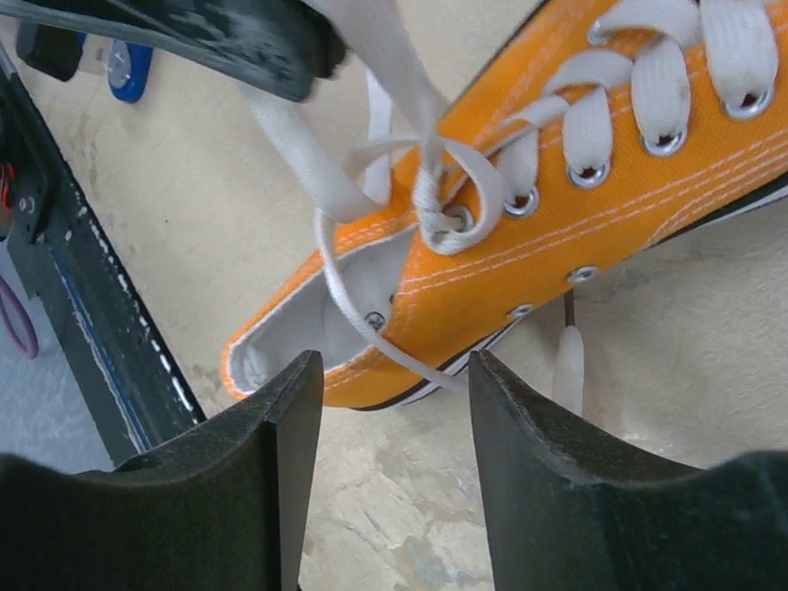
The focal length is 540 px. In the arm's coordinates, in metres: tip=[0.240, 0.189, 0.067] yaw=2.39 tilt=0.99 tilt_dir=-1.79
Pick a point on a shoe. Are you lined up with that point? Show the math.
Shoe: at (656, 113)
Going straight down, the gripper lands at: (394, 358)
Offset right in the image ≈ 0.064 m
Offset up in the image ≈ 0.059 m
Image right, in the arm's axes = (cos(yaw), sin(yaw)) = (cos(2.39), sin(2.39)) = (-0.731, 0.683)
Image up, in the arm's axes = (-sin(yaw), cos(yaw)) = (-0.683, -0.731)
Move = offset right × image right + offset up × image up = 0.064 × (-0.731, 0.683) + 0.059 × (-0.683, -0.731) = (-0.087, 0.001) m
New position = tip + move = (0.240, 0.189) + (-0.087, 0.001) = (0.153, 0.190) m
Distance to move = √((-0.087)² + 0.001²) = 0.087 m
Lined up (within 0.02 m)? 0.087 ≥ 0.02, so no
